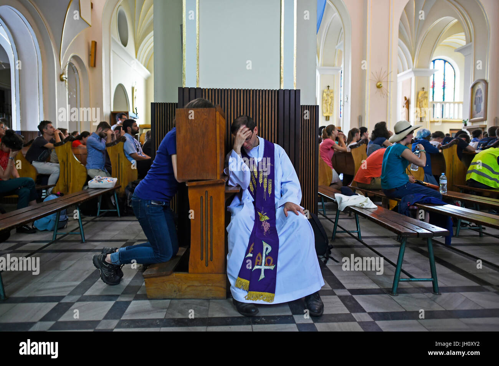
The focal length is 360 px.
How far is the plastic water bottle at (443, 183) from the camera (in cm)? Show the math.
Opposite edges: (443, 172), (443, 193)
Physical size ≈ 28.2 cm
Size in the image = 193 - 172 = 21 px
Depth = focal length * physical size / size in the image = 360 * 28.2 / 21 = 483.4 cm
